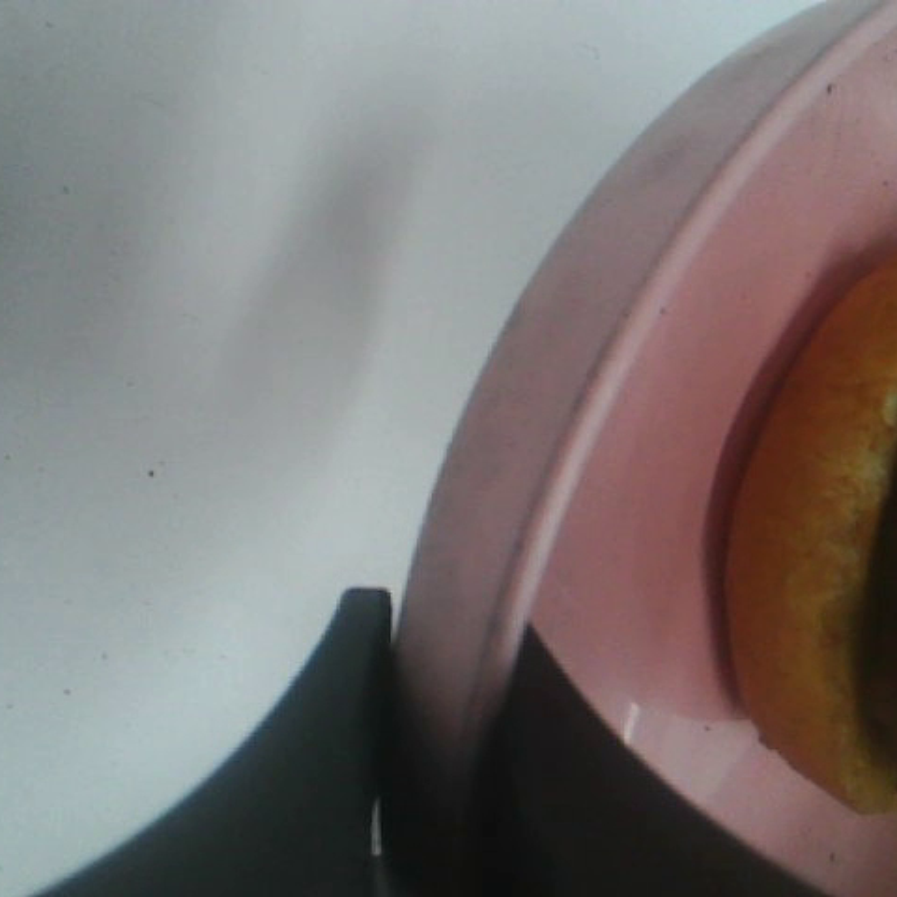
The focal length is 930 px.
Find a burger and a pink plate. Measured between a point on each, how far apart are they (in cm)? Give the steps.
Burger: pixel (873, 552), depth ≈ 13.1 cm
Pink plate: pixel (856, 139), depth ≈ 13.5 cm
Difference in the image plane ≈ 5.9 cm
Depth difference = 13.5 − 13.1 = 0.4 cm
Total distance = √(difference in the image plane² + depth difference²) = √(5.9² + 0.4²) = 5.9 cm
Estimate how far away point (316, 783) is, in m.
0.073
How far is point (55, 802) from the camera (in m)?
0.212
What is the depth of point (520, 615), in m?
0.084
